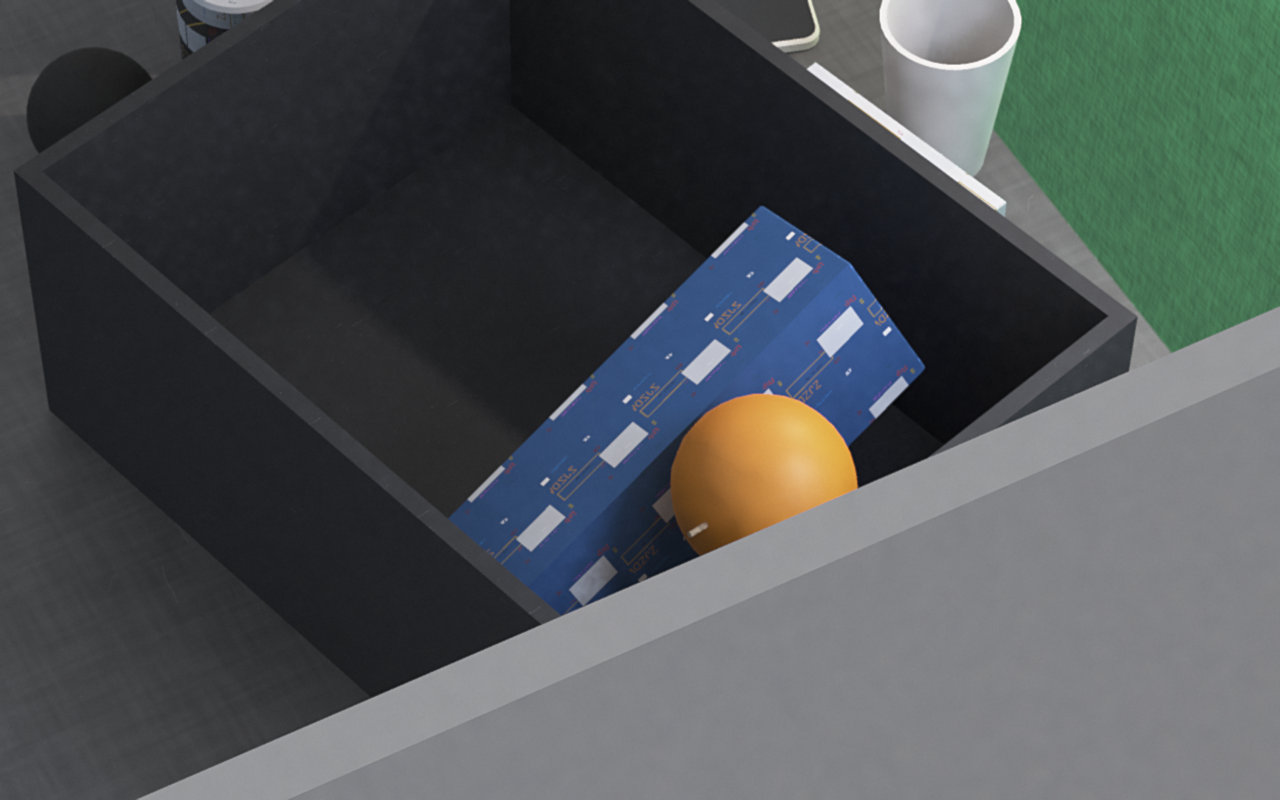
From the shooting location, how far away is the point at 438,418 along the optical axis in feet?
6.76

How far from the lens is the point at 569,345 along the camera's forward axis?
209.1 centimetres

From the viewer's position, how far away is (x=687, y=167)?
6.858 feet

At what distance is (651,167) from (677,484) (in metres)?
0.31

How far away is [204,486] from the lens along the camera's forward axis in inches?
77.66

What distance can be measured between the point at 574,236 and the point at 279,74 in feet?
0.62

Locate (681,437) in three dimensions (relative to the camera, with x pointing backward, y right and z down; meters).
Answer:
(-1.870, 0.018, 0.016)

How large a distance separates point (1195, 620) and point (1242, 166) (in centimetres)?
117.0

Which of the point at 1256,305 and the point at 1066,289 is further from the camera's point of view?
the point at 1256,305

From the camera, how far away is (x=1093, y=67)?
2690 millimetres

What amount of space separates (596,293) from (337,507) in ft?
0.92

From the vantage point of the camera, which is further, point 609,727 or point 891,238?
point 891,238

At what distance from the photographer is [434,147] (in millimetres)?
2159

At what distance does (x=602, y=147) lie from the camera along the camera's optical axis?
7.028 ft

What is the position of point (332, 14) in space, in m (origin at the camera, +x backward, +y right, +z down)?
(-2.026, -0.143, -0.179)

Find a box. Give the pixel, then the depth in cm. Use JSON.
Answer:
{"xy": [645, 399], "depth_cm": 189.3}

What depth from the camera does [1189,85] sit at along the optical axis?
2582 millimetres

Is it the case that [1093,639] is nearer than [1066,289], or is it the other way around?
[1093,639]
